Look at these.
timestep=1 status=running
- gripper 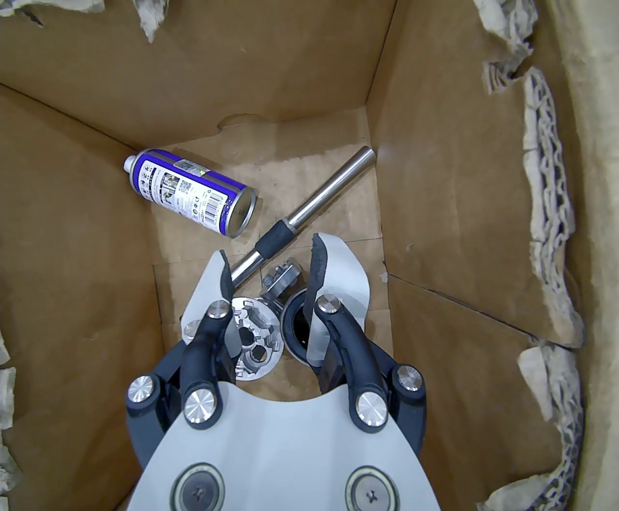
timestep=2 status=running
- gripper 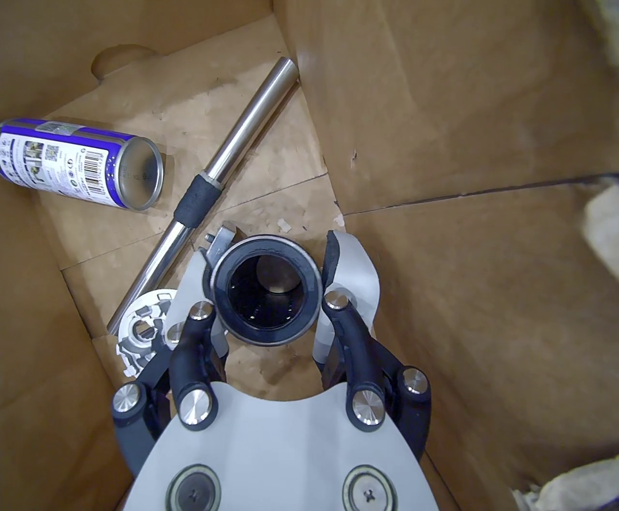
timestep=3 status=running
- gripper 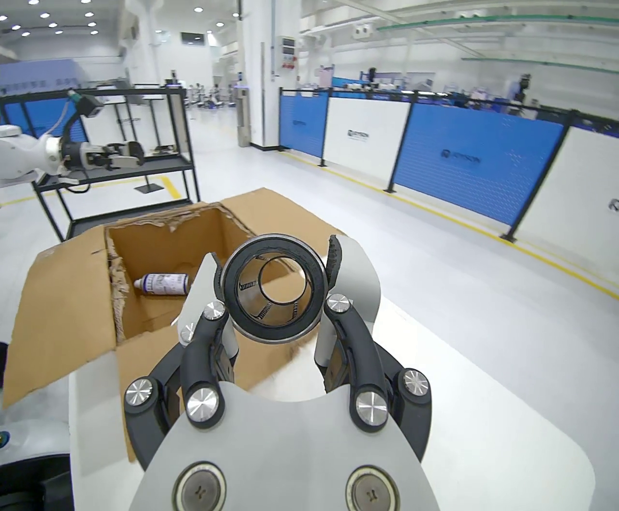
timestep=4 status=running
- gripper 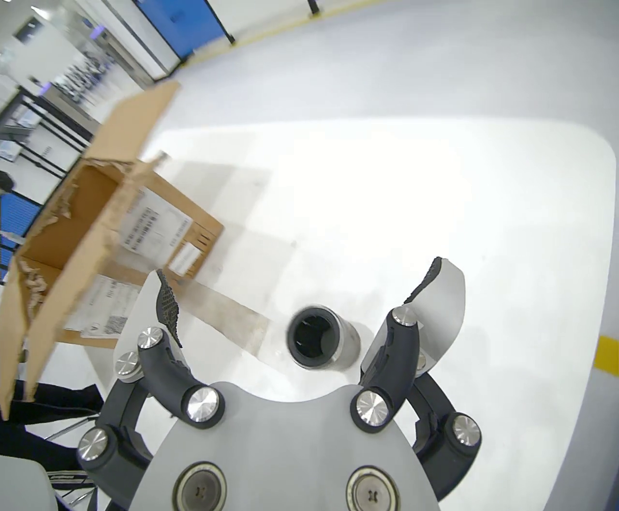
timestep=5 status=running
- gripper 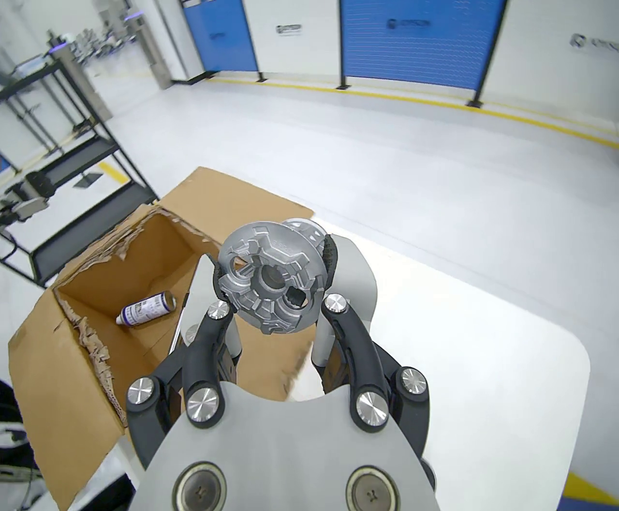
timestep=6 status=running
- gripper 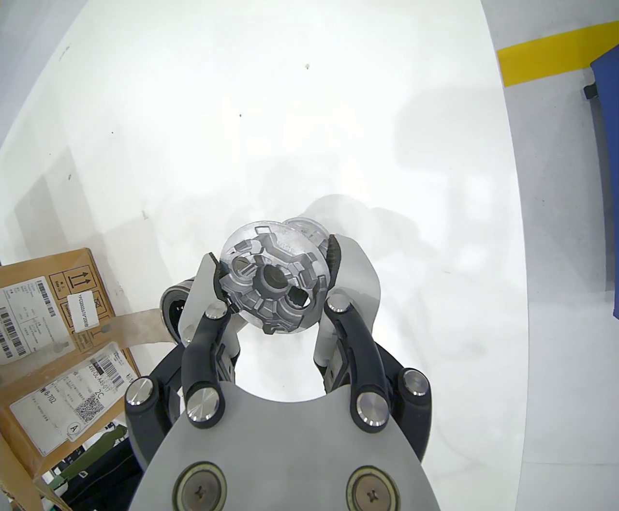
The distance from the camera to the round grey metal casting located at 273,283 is 11 cm.
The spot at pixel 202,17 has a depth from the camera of 16 cm.
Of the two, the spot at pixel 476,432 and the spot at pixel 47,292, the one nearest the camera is the spot at pixel 476,432.
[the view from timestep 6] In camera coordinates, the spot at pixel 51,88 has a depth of 25 cm.
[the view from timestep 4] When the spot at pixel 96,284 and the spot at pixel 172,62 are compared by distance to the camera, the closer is the spot at pixel 96,284.
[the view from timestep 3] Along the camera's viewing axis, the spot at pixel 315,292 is 11 cm out.
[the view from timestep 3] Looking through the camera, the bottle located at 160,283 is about 46 cm away.
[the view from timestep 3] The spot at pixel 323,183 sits 325 cm from the camera.
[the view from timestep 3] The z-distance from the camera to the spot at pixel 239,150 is 455 cm.
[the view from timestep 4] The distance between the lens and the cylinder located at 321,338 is 21 cm.
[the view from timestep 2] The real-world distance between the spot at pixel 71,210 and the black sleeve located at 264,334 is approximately 18 cm.
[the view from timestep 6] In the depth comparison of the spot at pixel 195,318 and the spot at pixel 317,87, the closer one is the spot at pixel 195,318.
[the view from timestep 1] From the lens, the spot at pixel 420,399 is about 7 cm away.
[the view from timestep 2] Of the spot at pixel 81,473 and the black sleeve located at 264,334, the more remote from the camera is the spot at pixel 81,473.
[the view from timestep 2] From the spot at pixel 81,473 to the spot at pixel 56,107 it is 26 cm.
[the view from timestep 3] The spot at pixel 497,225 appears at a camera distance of 237 cm.
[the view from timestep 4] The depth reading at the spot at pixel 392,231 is 27 cm.
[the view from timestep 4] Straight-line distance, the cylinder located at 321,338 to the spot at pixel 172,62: 535 cm.
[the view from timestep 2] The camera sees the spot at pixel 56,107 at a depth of 16 cm.
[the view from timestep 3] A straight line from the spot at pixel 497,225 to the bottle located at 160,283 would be 312 cm long.
